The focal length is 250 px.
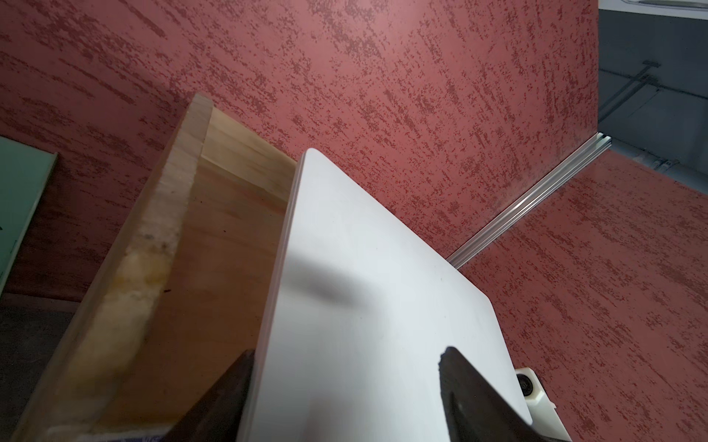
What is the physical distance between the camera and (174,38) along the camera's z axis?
0.28m

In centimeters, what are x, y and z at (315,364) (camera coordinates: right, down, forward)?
(-1.3, 5.0, 9.1)

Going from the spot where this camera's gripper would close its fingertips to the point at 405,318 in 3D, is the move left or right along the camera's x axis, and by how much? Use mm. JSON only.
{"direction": "right", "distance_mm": 33}

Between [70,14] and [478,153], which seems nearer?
[70,14]

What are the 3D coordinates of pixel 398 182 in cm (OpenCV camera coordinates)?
(10.1, -7.4, 53.4)

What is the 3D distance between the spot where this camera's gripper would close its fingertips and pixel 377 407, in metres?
0.03

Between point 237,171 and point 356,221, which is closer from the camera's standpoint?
point 356,221

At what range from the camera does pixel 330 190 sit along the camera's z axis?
158mm

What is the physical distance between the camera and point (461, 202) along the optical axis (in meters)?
0.66

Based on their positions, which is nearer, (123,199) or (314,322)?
(314,322)

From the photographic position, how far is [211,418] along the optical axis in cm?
6.3

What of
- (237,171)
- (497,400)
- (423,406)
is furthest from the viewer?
(237,171)

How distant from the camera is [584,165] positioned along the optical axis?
0.69 m

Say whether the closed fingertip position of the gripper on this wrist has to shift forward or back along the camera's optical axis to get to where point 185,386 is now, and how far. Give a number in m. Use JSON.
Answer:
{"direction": "forward", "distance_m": 0.024}

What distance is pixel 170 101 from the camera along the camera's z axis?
31.8 centimetres

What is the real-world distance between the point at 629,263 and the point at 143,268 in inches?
34.34

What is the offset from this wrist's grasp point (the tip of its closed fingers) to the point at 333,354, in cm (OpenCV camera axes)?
(-0.8, 0.0, 0.4)

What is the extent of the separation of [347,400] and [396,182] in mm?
468

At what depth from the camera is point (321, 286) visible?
0.11 metres

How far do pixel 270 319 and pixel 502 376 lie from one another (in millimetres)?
265

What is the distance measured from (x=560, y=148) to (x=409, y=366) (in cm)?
77.9

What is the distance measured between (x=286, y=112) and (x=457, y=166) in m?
0.39

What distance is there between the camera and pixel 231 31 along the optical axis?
294 mm

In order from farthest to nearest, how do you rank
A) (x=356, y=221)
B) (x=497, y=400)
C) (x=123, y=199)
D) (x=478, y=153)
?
(x=478, y=153) → (x=123, y=199) → (x=356, y=221) → (x=497, y=400)

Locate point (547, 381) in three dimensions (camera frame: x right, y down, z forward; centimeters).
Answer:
(47.0, 36.6, 59.4)

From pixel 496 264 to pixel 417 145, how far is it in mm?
493

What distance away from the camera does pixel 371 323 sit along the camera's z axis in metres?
0.13
